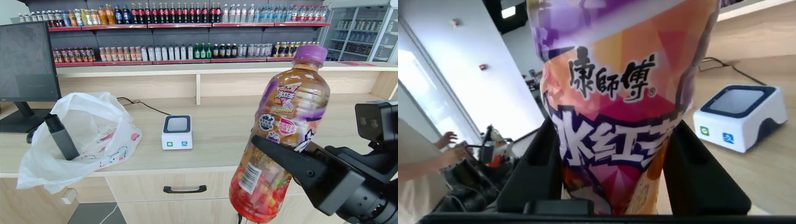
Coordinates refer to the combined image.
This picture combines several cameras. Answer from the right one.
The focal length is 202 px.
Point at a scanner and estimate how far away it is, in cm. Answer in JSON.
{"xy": [737, 118], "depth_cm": 31.3}
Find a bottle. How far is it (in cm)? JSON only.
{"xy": [615, 106], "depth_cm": 6.4}
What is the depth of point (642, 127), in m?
0.069
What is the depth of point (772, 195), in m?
0.248
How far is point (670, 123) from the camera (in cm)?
7.2
